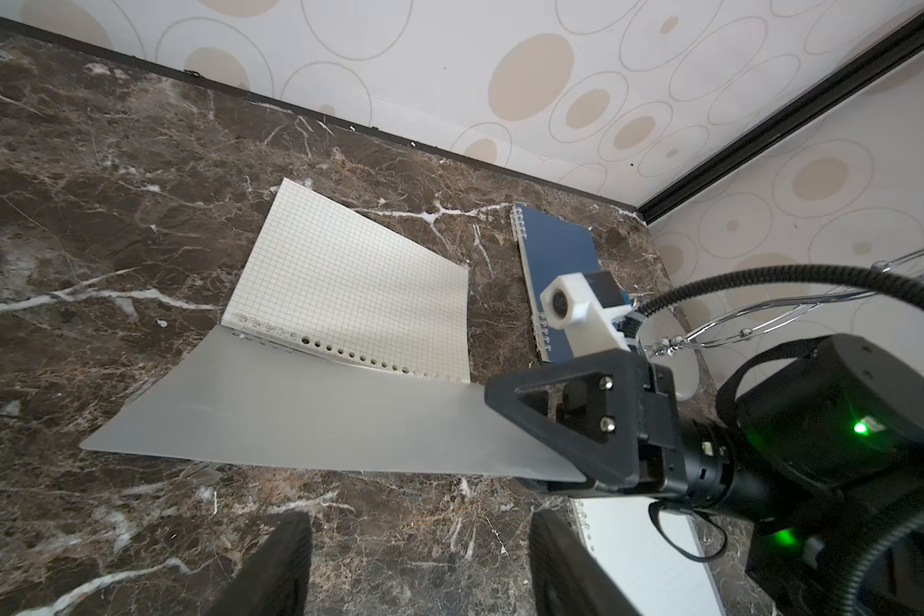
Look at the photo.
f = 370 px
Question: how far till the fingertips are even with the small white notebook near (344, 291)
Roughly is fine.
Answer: approx. 24 centimetres

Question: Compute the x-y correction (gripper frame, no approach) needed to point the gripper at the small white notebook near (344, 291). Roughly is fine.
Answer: left 7 centimetres, then down 4 centimetres

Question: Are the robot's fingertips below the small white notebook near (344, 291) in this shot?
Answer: yes

